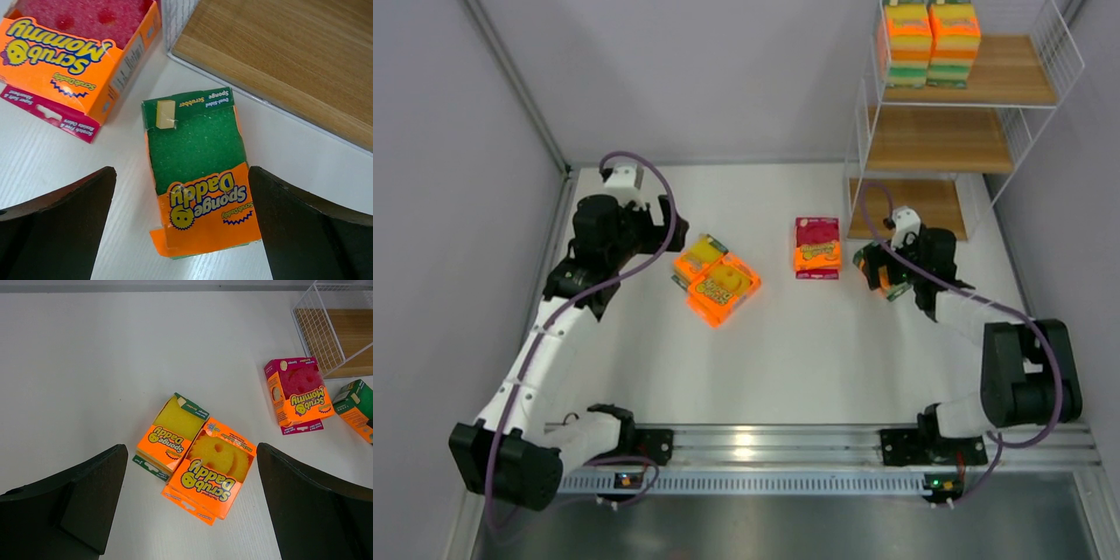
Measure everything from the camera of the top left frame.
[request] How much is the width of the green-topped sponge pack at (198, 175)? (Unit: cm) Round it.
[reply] About 7 cm, judging by the image.
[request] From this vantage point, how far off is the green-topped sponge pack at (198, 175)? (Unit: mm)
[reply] Approximately 164 mm.
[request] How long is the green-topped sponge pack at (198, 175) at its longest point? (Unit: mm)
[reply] It measures roughly 115 mm.
